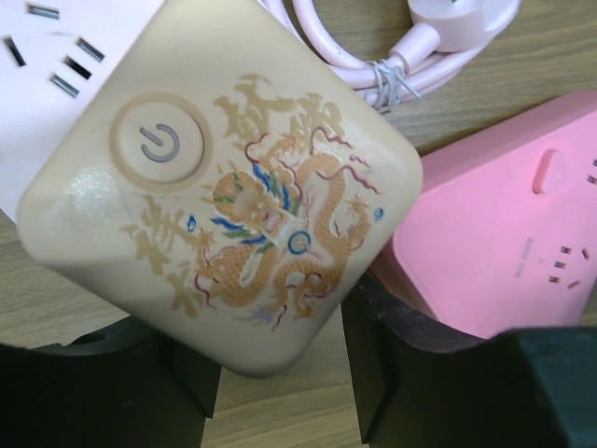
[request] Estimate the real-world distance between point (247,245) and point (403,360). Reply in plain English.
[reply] Somewhere around 3.4 cm.
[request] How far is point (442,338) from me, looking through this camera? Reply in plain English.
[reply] Roughly 7.3 cm from the viewpoint.
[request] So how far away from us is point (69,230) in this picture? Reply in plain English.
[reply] About 6.0 cm from the camera.
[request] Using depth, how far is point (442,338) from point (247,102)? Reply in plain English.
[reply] Approximately 5.9 cm.
